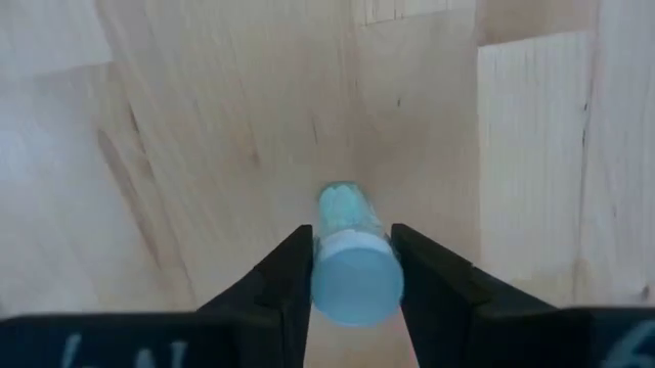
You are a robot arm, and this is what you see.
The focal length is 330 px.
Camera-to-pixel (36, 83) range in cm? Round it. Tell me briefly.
Judging by eye, pixel (36, 83) is 13 centimetres from the camera.
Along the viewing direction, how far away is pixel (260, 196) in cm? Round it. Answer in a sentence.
From where the picture was taken, pixel (260, 196) is about 15 centimetres away.
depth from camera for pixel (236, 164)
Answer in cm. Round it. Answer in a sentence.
The distance from the camera to pixel (236, 164) comes out to 14 centimetres.
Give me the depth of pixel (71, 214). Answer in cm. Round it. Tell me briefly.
From the lens, pixel (71, 214) is about 15 centimetres away.
